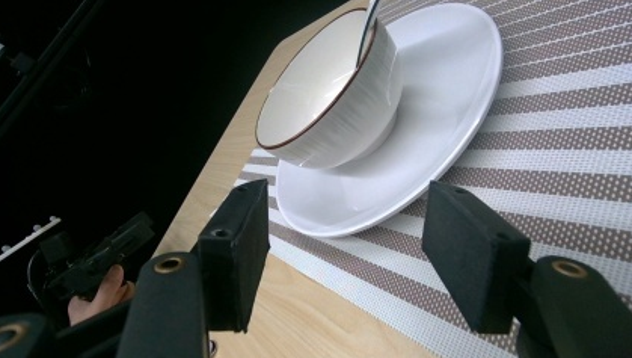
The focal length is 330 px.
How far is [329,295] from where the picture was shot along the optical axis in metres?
0.21

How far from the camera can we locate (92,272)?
35.7 centimetres

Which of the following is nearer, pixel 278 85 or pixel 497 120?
pixel 497 120

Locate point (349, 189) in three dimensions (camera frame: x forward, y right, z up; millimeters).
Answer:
(239, 24, -8)

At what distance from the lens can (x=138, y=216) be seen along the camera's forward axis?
47.8 cm

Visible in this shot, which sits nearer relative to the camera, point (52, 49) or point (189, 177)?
point (52, 49)

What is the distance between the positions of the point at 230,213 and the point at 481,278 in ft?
0.20

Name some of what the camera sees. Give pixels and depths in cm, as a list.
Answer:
- bowl [328, 112]: 18.0 cm

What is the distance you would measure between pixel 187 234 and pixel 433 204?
0.43 meters

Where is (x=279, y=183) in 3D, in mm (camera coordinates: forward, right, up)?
(291, -32, -4)

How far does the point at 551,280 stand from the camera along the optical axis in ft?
0.20

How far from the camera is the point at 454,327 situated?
0.14m

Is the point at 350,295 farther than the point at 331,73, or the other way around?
the point at 331,73

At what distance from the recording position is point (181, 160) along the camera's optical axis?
3.687 ft

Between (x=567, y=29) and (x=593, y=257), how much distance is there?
0.422 ft

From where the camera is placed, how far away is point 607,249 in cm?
11.9

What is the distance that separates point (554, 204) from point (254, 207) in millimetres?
129

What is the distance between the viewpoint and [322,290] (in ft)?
0.71
